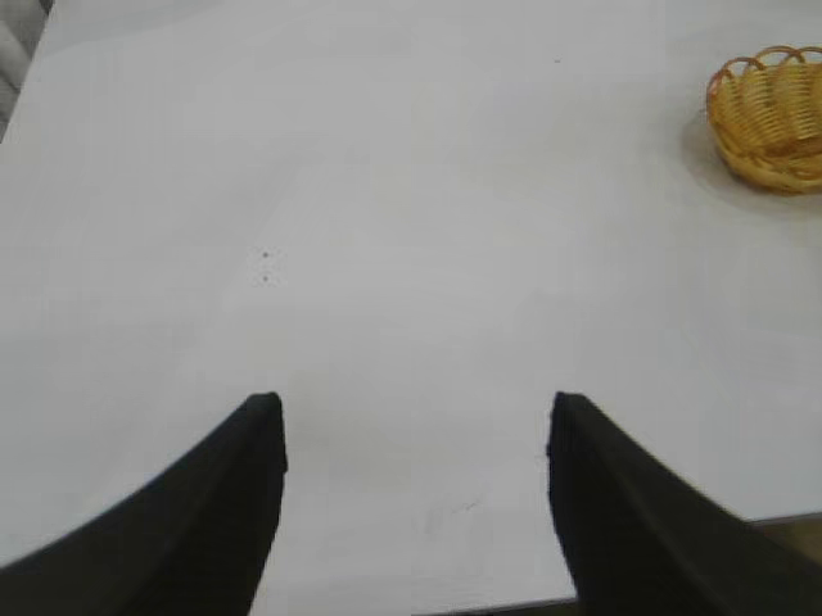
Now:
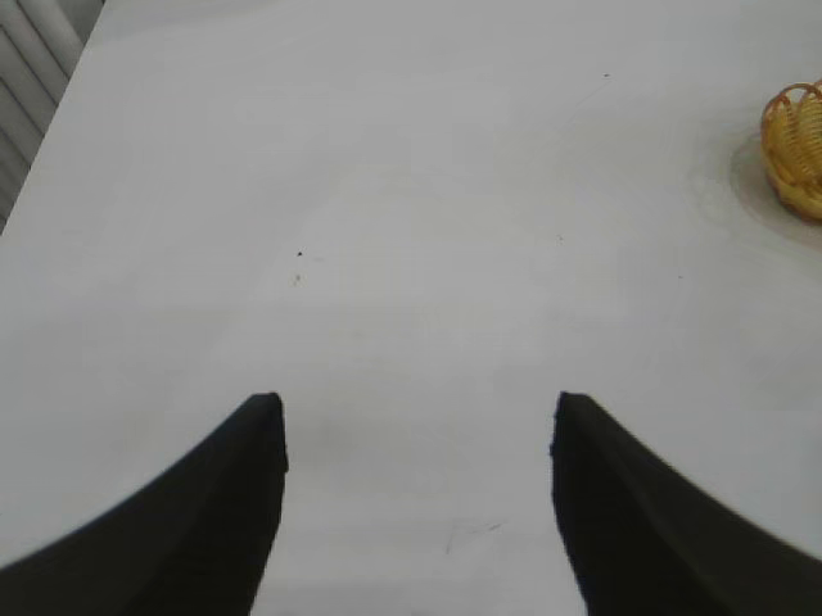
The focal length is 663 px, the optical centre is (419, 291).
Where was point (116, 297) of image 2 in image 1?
[83, 308]
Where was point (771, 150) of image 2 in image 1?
[717, 124]
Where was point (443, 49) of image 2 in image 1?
[396, 43]
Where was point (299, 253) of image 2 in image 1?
[266, 253]
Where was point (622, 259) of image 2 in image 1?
[583, 238]
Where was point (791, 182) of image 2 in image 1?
[739, 154]
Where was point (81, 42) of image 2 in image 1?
[28, 55]
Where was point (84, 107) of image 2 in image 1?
[36, 120]
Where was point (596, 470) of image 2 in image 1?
on the gripper
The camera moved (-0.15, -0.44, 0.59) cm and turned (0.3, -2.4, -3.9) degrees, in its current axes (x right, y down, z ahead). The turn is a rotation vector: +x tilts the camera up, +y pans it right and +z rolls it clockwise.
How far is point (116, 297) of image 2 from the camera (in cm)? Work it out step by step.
In image 1: (83, 308)
Lens distortion: small
Without the rotation = (83, 308) rotated by (-0.3, 2.4, 3.9) degrees = (117, 290)
Disparity in y = 290 - 297 = -7 px, too small to triangulate
Depth by eye ≈ 41.9 cm
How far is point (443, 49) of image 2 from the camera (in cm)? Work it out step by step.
In image 1: (396, 43)
Lens distortion: small
Without the rotation = (396, 43) rotated by (-0.3, 2.4, 3.9) degrees = (441, 47)
Disparity in x = 441 - 443 = -2 px, too small to triangulate
Depth by eye ≈ 55.8 cm
